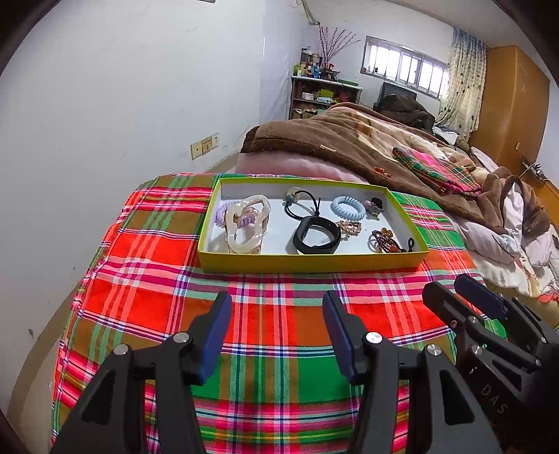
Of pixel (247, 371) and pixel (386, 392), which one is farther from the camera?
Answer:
pixel (247, 371)
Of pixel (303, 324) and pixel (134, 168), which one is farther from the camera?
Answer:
pixel (134, 168)
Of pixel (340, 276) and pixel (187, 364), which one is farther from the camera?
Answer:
pixel (340, 276)
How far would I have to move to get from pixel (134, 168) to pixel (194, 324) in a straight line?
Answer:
37.7 inches
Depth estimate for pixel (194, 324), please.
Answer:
3.4 inches
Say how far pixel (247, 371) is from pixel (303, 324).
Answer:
2.7 inches
